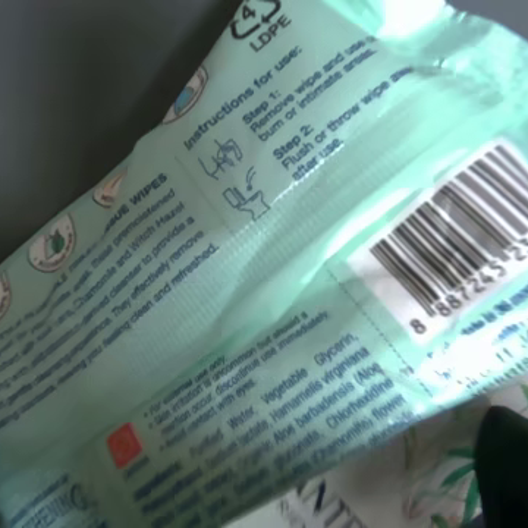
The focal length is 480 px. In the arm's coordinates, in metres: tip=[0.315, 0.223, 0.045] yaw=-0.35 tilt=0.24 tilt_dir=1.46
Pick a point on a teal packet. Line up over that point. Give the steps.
Teal packet: at (386, 222)
Spot straight below the gripper: (219, 434)
Offset right in the picture ≈ 0.026 m
Offset up in the picture ≈ 0.045 m
Picture right, in the arm's axes = (cos(yaw), sin(yaw)) = (cos(-0.35), sin(-0.35)) = (0.939, -0.343)
Picture up, in the arm's axes = (-sin(yaw), cos(yaw)) = (0.343, 0.939)
Move = offset right · picture right + offset up · picture up = 0.026 · (0.939, -0.343) + 0.045 · (0.343, 0.939) = (0.040, 0.033) m
Goal = tip + move = (0.315, 0.223) + (0.040, 0.033) = (0.355, 0.256) m
Length of the move = √(0.040² + 0.033²) = 0.052 m
Lined up before the move (within 0.02 m)? 0.052 ≥ 0.02, so no
